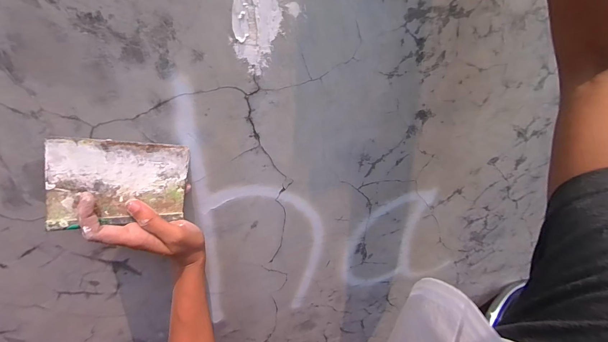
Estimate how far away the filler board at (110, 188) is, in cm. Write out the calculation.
Opposite edges: (44, 184), (186, 184)
True size ≈ 14.2 cm
Size in the image = 186 − 44 = 142 px
Focal length ≈ 290 px
Depth = focal length × true size ÷ size in the image = 290 × 14.2 ÷ 142 = 29.0 cm
